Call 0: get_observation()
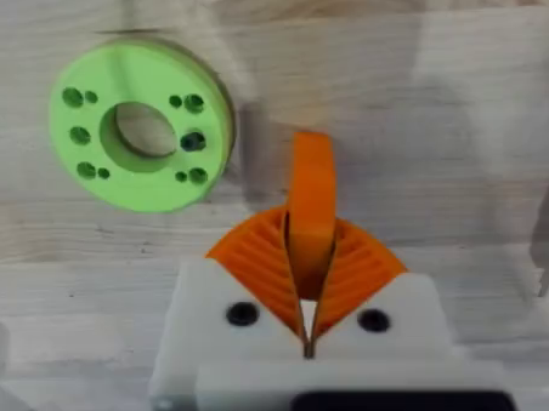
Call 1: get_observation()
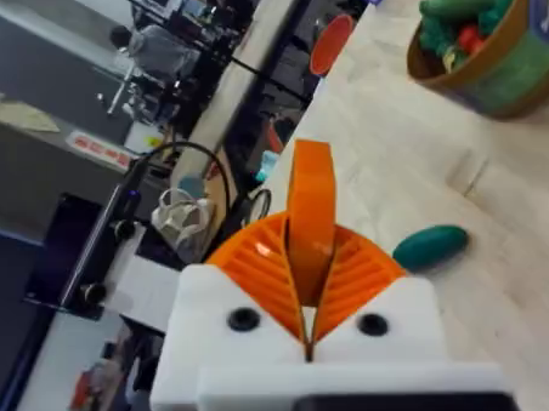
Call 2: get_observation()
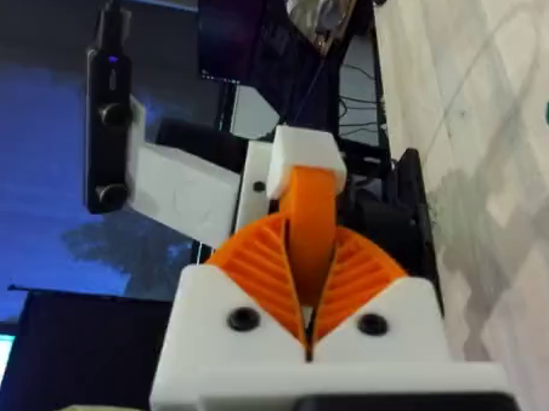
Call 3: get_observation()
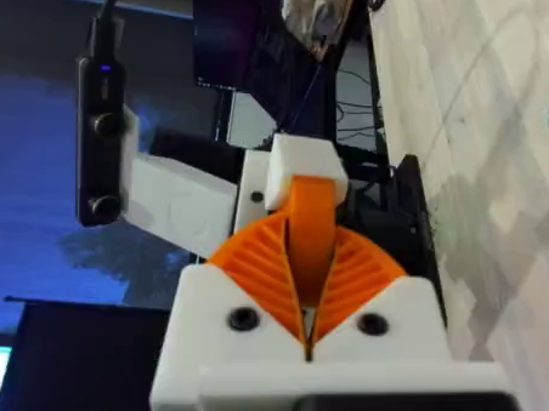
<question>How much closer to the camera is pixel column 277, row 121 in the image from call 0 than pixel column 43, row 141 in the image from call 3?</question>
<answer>232.5 cm.</answer>
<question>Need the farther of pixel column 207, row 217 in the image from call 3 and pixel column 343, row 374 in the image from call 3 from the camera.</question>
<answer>Pixel column 207, row 217 in the image from call 3.</answer>
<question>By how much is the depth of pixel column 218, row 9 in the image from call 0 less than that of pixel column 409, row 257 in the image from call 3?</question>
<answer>22.5 cm.</answer>
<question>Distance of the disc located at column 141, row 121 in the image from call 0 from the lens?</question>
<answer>23.7 cm.</answer>
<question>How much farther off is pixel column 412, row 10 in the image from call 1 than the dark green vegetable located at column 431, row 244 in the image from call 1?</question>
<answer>30.3 cm.</answer>
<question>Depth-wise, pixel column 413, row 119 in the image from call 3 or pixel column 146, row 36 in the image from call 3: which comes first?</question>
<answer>Pixel column 413, row 119 in the image from call 3.</answer>
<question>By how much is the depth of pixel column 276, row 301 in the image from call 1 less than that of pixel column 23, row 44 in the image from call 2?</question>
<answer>264.8 cm.</answer>
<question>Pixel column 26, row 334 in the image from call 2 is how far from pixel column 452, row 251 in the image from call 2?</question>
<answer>177.1 cm.</answer>
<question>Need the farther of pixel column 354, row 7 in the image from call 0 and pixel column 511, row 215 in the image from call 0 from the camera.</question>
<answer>Pixel column 511, row 215 in the image from call 0.</answer>
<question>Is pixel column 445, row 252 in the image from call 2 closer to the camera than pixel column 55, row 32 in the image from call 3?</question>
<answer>Yes.</answer>
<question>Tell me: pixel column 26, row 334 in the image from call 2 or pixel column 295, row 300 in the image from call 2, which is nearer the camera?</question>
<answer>Pixel column 295, row 300 in the image from call 2.</answer>
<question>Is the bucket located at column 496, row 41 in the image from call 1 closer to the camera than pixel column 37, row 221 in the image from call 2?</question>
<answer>Yes.</answer>
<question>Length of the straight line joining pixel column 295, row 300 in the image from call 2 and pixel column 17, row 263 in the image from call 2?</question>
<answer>244.4 cm.</answer>
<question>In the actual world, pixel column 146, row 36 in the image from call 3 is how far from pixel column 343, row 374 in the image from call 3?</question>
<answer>326.9 cm.</answer>
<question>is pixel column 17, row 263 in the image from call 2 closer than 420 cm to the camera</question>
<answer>Yes.</answer>
